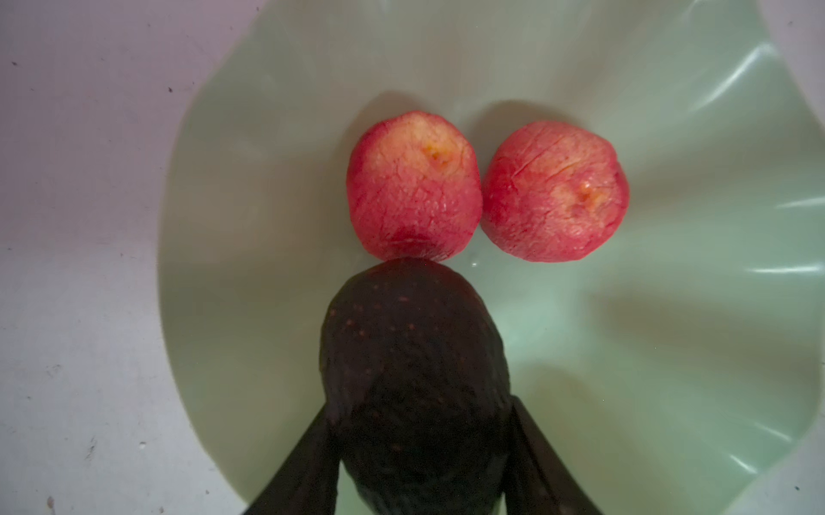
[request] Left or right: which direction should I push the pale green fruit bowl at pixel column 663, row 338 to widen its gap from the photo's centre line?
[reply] Right.
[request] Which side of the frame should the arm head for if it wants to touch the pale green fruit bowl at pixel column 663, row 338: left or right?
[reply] Right.
